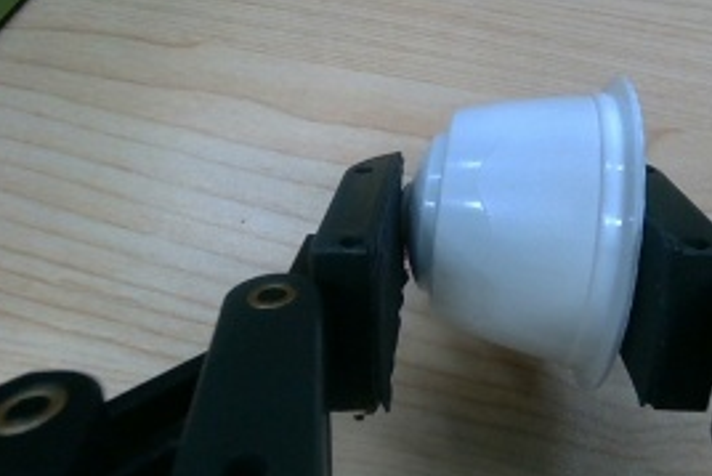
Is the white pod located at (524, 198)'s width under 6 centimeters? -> Yes.
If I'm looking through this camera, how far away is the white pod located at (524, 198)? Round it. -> 3 inches.
